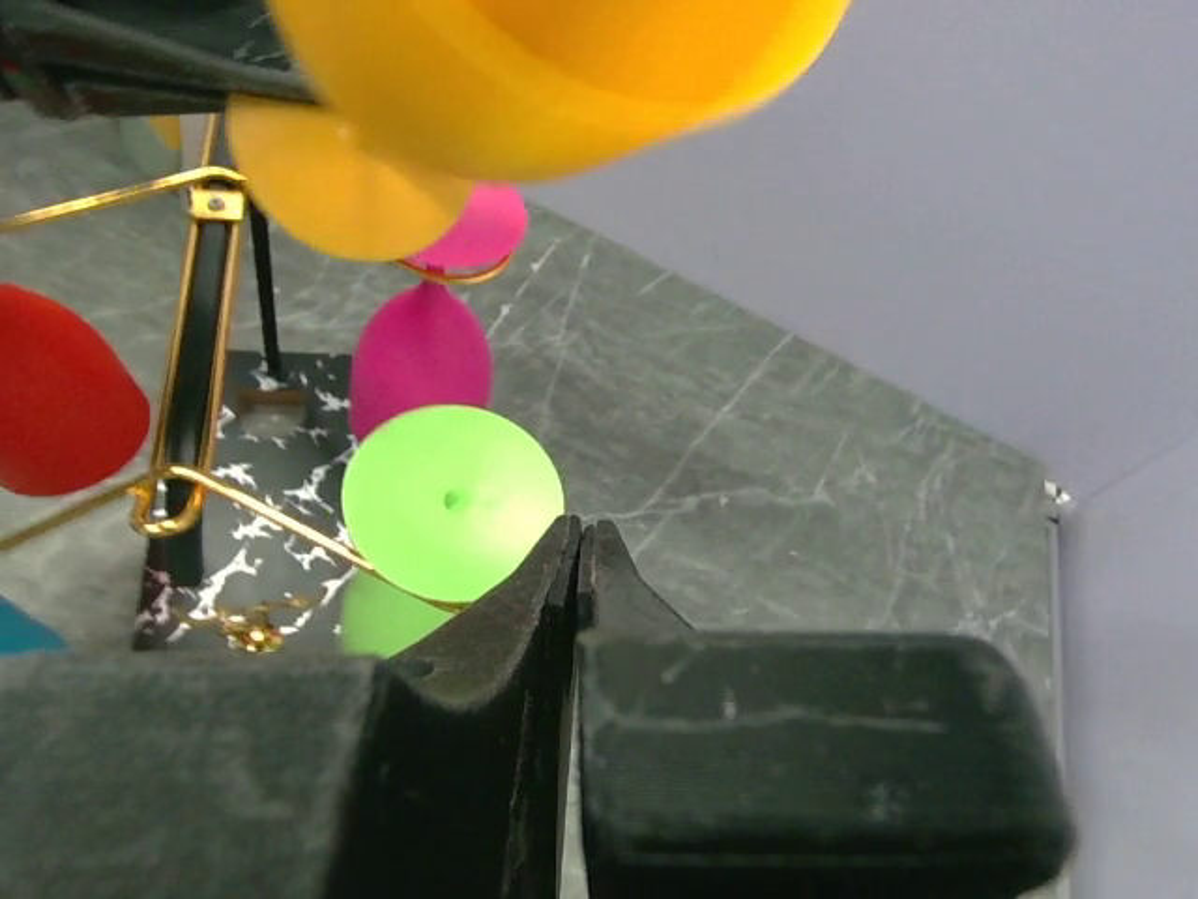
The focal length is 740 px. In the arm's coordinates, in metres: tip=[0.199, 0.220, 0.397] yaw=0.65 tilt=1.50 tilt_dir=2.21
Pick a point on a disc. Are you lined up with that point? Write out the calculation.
Disc: at (452, 491)
Going straight down, the gripper lands at: (451, 817)
Error right in the picture ≈ -0.030 m
Error up in the picture ≈ 0.062 m
Picture right, in the arm's axes = (cos(yaw), sin(yaw)) = (cos(0.65), sin(0.65)) = (0.796, 0.605)
Picture up, in the arm's axes = (-sin(yaw), cos(yaw)) = (-0.605, 0.796)
Move = error right * picture right + error up * picture up = -0.030 * (0.796, 0.605) + 0.062 * (-0.605, 0.796) = (-0.061, 0.031) m
New position = tip + move = (0.199, 0.220) + (-0.061, 0.031) = (0.138, 0.251) m
Length of the move = sqrt((-0.061)^2 + 0.031^2) = 0.068 m
Lined up (within 0.02 m)? 0.068 >= 0.02, so no
